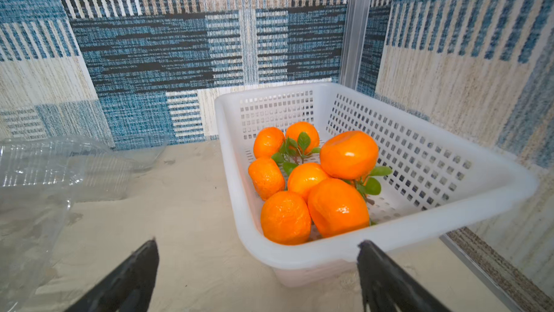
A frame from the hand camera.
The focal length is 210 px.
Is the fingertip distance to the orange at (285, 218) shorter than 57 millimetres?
nope
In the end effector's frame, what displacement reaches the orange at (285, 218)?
right: 27 millimetres; down: 81 millimetres; forward: 99 millimetres
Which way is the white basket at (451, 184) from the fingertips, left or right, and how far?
right: 219 millimetres
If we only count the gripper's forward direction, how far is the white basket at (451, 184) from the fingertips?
~127 millimetres
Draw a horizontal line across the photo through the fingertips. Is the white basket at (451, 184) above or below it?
above
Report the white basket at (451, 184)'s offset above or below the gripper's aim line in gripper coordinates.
down: 60 millimetres
